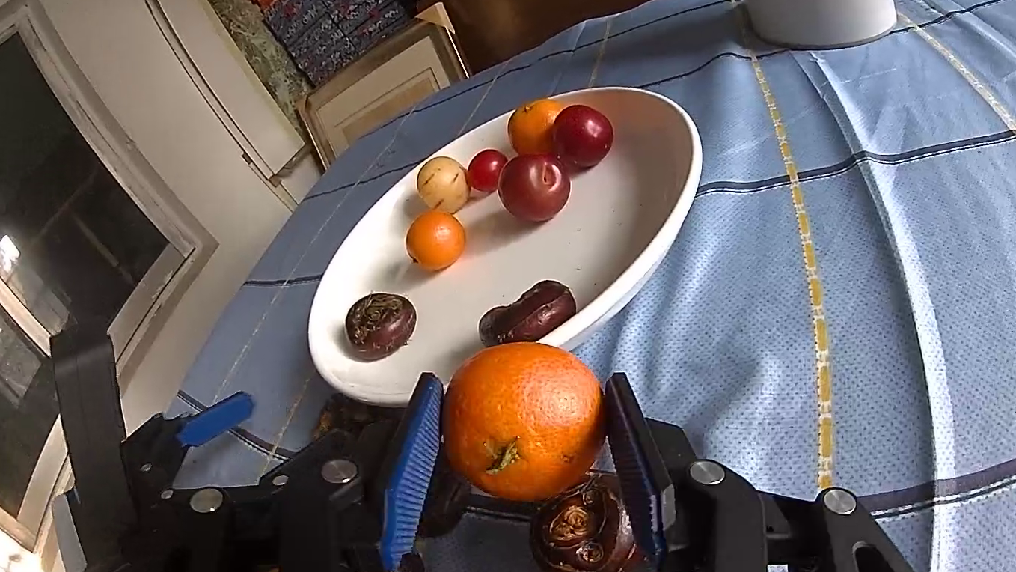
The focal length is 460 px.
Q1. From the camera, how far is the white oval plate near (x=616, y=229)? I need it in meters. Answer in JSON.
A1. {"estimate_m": 0.235}

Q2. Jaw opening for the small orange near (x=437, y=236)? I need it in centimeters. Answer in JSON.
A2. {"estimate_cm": 3.6}

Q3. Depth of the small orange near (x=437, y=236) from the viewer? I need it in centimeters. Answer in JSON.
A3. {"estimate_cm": 27.1}

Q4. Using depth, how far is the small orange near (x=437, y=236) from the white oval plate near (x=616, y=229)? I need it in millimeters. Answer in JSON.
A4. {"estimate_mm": 105}

